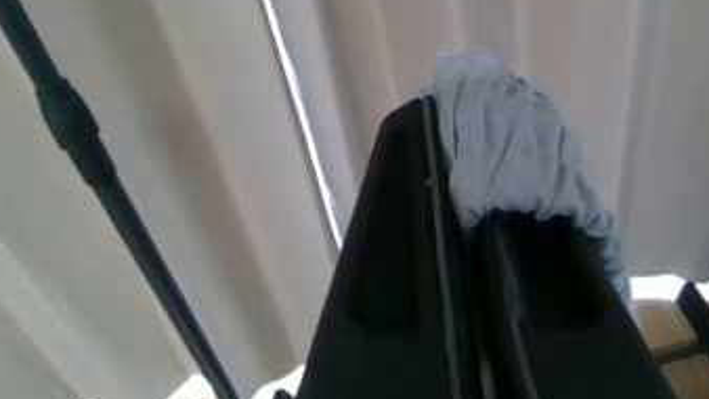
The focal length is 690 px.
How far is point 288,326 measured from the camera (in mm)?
1170

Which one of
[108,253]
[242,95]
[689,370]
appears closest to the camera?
[242,95]

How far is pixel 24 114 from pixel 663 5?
2.406ft

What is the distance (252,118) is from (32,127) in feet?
0.79

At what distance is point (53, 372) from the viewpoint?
1195mm

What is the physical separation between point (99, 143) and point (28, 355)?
2.418ft

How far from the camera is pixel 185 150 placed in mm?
853

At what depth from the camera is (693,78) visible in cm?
87.2

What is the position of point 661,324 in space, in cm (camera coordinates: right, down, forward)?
(54.8, 22.2, 122.0)

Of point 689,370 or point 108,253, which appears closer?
point 108,253

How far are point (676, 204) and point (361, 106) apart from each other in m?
0.57

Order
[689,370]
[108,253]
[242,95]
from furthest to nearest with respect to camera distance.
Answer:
[689,370], [108,253], [242,95]

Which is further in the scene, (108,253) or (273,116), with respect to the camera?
(108,253)

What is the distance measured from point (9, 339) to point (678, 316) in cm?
111.5

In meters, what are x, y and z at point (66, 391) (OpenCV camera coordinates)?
(-0.496, 0.328, 1.241)

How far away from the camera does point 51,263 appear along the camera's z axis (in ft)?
3.08

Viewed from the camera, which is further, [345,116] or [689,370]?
[689,370]

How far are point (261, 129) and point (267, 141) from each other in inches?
0.78

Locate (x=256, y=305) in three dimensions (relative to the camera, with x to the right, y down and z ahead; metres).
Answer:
(-0.153, 0.164, 1.110)

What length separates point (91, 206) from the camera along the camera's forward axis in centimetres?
89.1

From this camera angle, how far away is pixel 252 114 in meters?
0.80

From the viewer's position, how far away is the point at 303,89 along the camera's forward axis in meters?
0.75

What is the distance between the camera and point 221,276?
1.03 m
